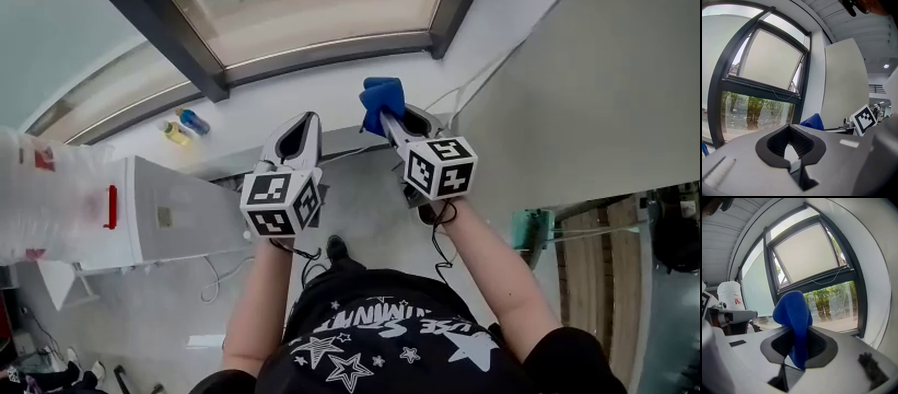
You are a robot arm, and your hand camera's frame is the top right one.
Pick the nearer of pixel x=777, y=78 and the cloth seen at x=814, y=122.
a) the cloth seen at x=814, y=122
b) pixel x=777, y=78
a
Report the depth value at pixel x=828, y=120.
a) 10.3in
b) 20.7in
b
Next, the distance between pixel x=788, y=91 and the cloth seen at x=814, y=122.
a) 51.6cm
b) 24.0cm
a
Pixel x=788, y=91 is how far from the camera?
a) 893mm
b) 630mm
b
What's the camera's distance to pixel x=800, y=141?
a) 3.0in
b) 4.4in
a
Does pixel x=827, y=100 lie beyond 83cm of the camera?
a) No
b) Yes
a
